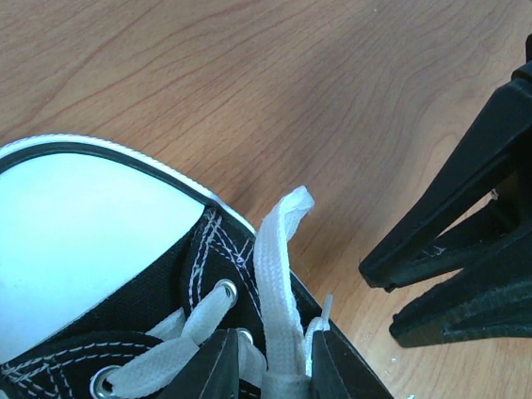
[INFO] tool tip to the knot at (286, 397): 0.4 inches
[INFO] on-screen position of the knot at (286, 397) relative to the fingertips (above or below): below
